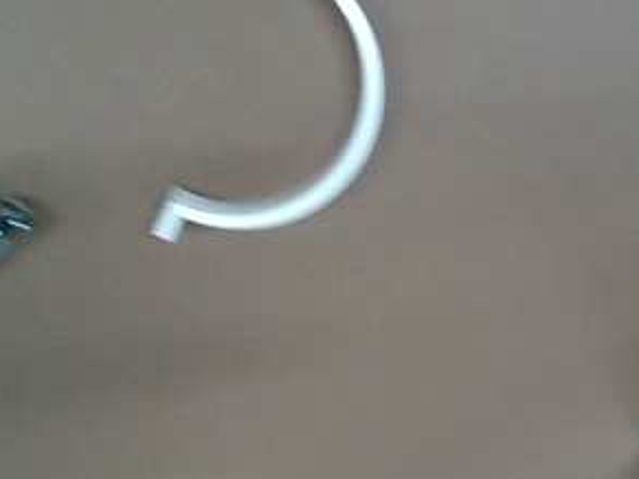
Question: Quick one: depth of the surface at [378, 271] (millimetres)? Roughly is fine.
Answer: 529

Question: So how far away from us is the white curved strip near [374, 93] in this picture (millimetres)? Roughly is fine.
Answer: 484

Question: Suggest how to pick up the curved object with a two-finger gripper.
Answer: Close the fingers across the narrow width of its curved band.

Question: What's the distance to the surface at [466, 124] from the camera position (millimetres)? Roughly is fine.
Answer: 504

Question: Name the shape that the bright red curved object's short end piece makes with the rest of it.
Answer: The curved object is white, not red; its end makes a hook-like bend.

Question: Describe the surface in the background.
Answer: A plain brownish-grey surface.

